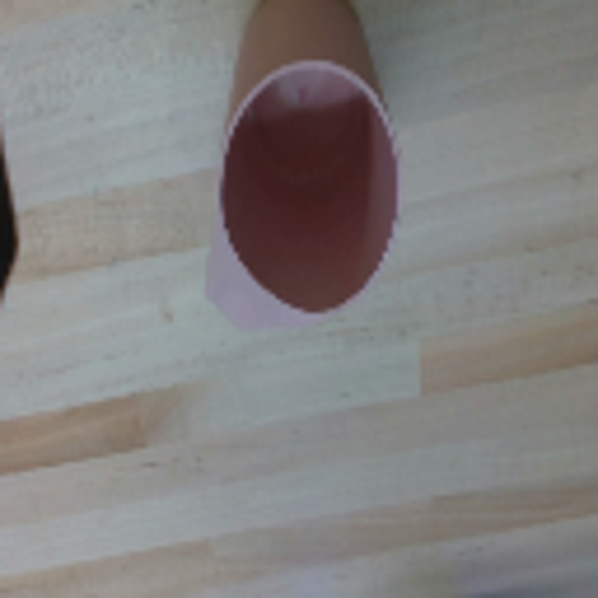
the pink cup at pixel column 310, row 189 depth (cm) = 32.2
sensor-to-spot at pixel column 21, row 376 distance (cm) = 37.8
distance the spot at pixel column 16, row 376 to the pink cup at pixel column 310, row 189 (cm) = 21.5
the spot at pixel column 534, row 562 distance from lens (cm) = 45.2
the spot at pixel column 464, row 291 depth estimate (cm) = 36.2
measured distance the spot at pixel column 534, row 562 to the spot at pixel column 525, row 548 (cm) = 1.5
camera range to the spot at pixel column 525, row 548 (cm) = 44.6
